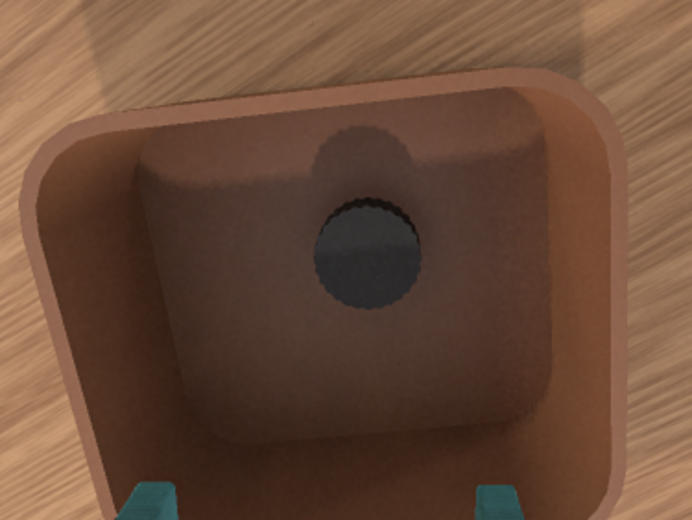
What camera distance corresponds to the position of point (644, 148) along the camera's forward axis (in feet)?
0.830

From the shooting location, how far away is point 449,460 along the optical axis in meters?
0.265

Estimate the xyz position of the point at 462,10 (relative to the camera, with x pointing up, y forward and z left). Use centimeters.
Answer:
(9.5, 24.4, -4.4)

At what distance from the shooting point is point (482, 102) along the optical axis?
0.249 metres

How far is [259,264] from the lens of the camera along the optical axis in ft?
0.900

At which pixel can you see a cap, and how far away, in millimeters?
(368, 253), 250 millimeters

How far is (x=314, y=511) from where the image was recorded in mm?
245

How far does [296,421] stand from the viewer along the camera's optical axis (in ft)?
0.966

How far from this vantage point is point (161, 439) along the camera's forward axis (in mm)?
262

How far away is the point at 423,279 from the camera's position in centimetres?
27.1

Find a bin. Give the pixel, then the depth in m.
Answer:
(318, 382), 0.288 m

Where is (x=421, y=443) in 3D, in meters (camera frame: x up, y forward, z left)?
(-0.081, 0.280, -0.034)
